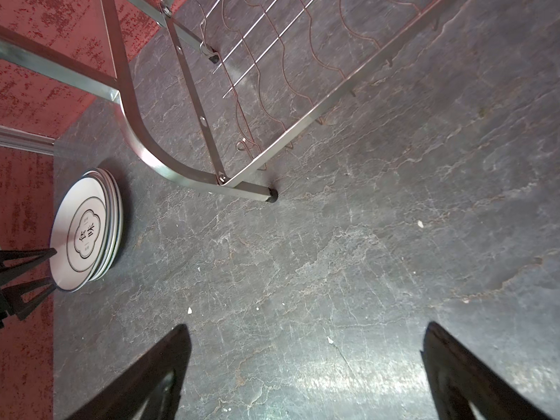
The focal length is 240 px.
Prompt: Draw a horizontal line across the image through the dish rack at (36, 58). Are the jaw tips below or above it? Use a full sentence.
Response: The jaw tips appear below the dish rack at (36, 58) in the image.

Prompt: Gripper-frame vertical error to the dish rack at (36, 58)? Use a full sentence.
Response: The TCP, moving up or down in the tool frame to center on the dish rack, needs to go 3.9 in up.

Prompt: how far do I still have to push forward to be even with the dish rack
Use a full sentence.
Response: The fingertips would come level with the dish rack after a forward move of 4.0 in.

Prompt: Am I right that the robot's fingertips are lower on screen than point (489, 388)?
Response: No.

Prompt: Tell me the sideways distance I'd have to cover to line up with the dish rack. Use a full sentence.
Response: The off-center distance of the dish rack from the gripper centerline is 6.4 in left.

